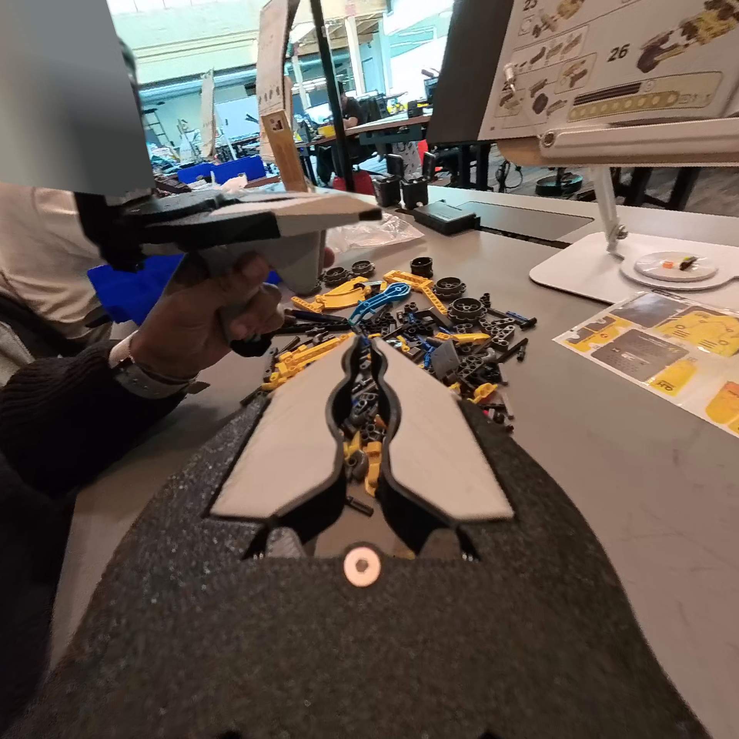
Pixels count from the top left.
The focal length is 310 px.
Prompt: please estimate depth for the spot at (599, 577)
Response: About 5.4 centimeters from the camera.

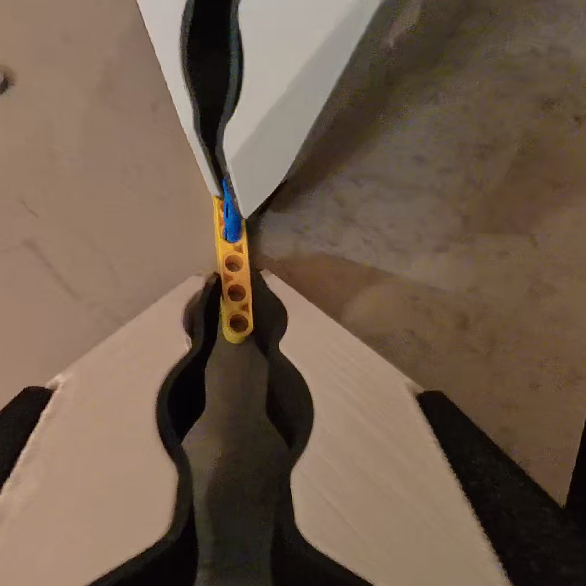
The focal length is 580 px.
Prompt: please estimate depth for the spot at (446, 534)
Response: About 7.2 centimeters from the camera.

